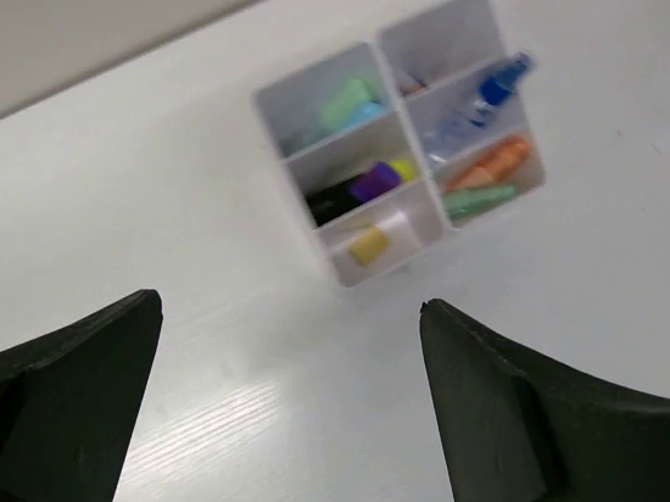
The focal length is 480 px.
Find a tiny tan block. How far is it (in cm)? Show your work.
Pixel: (368, 246)
Edge pixels: (354, 258), (383, 233)
Span in pixels = √((383 − 354)² + (258 − 233)²) = 38 px
Physical span ≈ 3.5 cm
Distance = focal length × physical span / span in pixels = 480 × 3.5 / 38 = 44.2 cm
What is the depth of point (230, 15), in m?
0.49
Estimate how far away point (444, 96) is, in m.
0.37
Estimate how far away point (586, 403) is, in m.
0.06
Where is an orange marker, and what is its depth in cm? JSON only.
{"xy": [506, 157], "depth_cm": 38.7}
